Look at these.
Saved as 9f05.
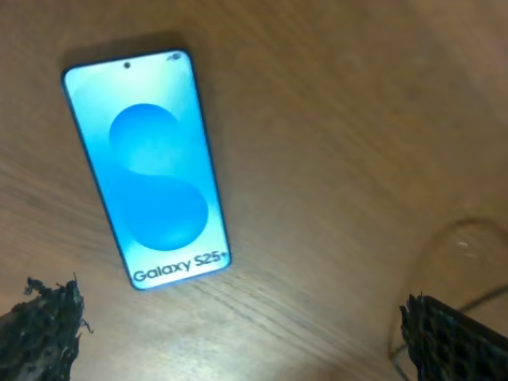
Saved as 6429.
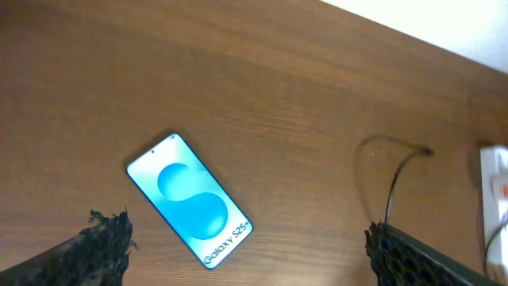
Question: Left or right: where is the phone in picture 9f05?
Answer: left

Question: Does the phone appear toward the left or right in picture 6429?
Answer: left

